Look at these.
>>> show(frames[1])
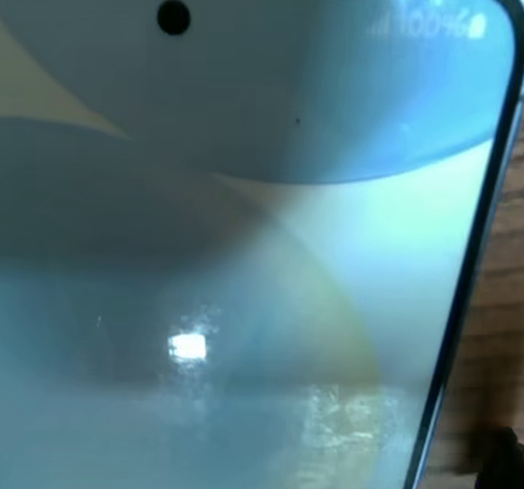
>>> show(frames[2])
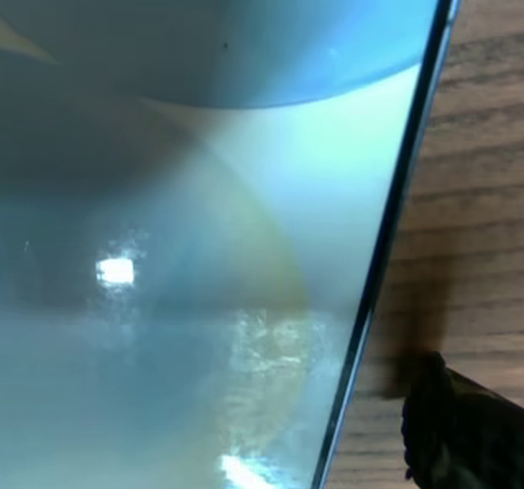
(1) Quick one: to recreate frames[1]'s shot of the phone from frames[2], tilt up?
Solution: Yes.
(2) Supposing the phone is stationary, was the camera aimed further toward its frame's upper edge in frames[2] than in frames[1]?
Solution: No.
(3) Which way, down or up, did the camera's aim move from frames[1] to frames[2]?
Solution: Down.
